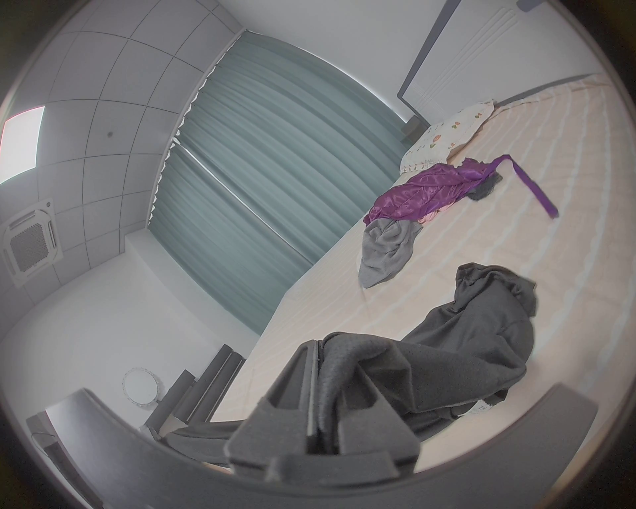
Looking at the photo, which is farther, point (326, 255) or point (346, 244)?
point (326, 255)

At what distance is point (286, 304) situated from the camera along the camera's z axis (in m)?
1.265

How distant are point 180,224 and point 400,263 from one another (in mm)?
2771

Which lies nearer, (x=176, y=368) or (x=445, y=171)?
(x=445, y=171)

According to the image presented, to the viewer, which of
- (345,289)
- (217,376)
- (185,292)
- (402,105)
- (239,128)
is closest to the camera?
(345,289)

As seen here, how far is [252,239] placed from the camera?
75.60 inches

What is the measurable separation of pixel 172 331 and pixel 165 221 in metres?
1.649

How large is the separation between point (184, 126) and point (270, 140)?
135.0 cm

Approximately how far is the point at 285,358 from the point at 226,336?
2.191 metres

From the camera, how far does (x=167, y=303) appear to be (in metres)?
2.053

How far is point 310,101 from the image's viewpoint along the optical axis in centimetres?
129.7

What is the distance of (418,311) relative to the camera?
10.63 inches

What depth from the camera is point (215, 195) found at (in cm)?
179.9

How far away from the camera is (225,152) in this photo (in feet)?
5.229

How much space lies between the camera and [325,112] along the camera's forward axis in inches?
52.12

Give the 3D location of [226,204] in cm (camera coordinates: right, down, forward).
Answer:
(-105.8, -59.1, 181.6)

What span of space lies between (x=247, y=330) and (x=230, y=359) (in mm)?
533

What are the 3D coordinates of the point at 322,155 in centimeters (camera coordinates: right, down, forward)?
(4.3, -93.9, 148.7)

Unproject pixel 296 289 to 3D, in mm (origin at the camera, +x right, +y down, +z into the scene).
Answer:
(-174, 288, 1410)

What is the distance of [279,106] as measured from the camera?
134.9cm

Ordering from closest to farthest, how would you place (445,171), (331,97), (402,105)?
(445,171) < (402,105) < (331,97)

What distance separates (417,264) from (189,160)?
2575mm

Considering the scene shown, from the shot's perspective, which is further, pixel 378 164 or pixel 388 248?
pixel 378 164
